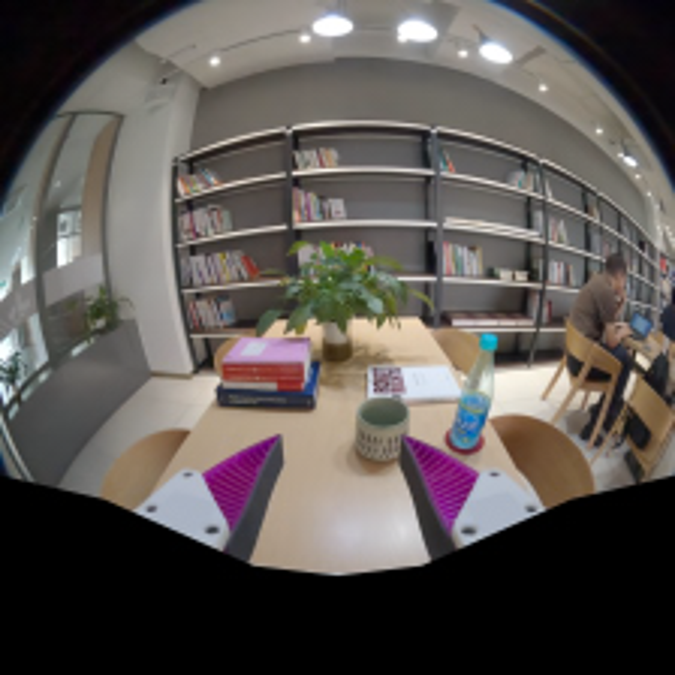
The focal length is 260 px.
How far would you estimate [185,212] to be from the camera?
1.919m

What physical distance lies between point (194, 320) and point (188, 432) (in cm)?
196.6

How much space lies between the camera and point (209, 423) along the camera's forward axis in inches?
21.45

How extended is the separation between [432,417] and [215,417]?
0.511 meters

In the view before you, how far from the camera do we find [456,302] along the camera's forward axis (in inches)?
87.54

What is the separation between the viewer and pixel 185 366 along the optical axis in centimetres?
218.0

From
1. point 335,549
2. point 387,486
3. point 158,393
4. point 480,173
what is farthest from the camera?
point 158,393

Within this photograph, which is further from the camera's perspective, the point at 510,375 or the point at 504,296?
the point at 504,296

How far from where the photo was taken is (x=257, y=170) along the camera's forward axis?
72.38 inches

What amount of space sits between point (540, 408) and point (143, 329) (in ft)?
11.724

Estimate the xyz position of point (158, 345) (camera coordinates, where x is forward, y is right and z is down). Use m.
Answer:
(2.106, -1.743, 0.081)

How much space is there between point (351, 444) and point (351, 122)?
2.035 m

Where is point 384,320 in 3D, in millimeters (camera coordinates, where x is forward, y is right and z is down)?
(778, 135, -47)

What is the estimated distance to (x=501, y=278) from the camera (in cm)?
185.2

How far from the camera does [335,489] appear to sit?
38.6 cm

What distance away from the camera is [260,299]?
2.306 metres

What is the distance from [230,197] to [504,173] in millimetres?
2506

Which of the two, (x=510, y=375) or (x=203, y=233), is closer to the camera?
(x=203, y=233)

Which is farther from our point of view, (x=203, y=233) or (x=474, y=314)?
(x=474, y=314)

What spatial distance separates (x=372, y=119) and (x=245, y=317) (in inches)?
85.63

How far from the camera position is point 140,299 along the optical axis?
1.925m

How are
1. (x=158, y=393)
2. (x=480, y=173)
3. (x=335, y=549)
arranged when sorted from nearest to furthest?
(x=335, y=549) < (x=480, y=173) < (x=158, y=393)

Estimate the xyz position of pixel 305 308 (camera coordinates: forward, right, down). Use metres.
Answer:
(0.701, -0.088, -0.075)
